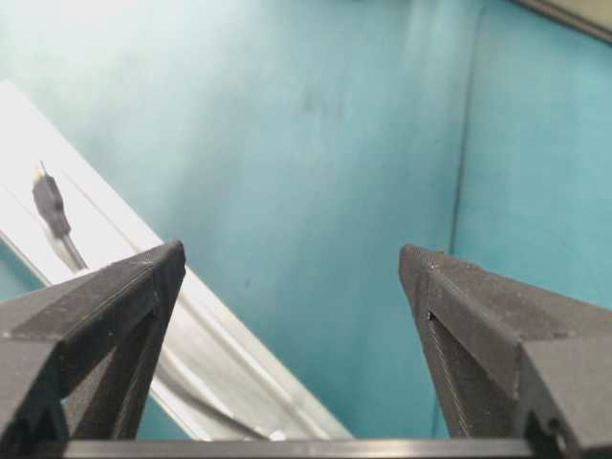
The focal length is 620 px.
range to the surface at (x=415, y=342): 41.5 centimetres
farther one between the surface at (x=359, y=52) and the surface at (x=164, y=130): The surface at (x=359, y=52)
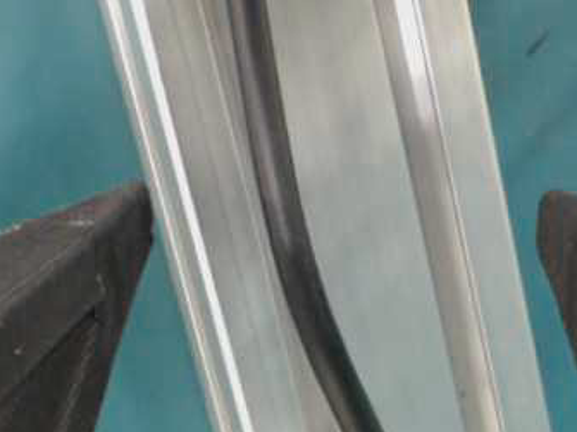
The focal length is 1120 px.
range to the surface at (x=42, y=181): 20.8 centimetres
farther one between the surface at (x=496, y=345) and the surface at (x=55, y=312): The surface at (x=496, y=345)
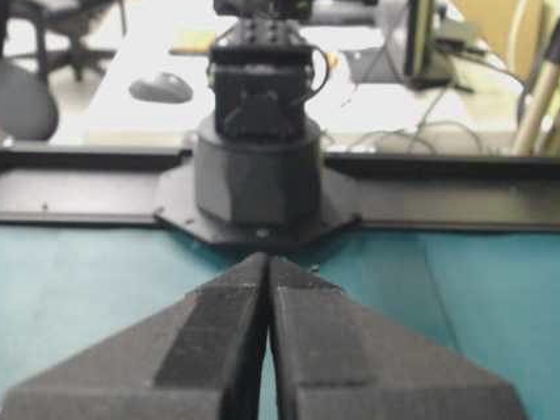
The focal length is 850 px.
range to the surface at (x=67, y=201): 86.6 centimetres
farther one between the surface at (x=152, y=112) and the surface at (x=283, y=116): The surface at (x=152, y=112)
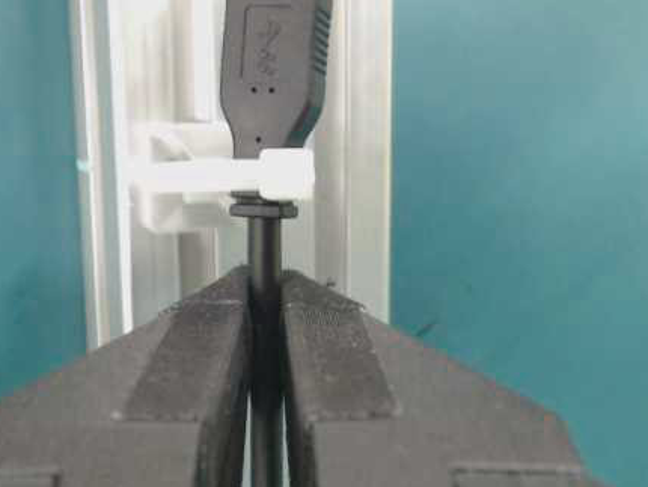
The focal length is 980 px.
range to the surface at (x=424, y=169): 24.7 centimetres
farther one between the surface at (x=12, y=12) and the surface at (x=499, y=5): The surface at (x=499, y=5)
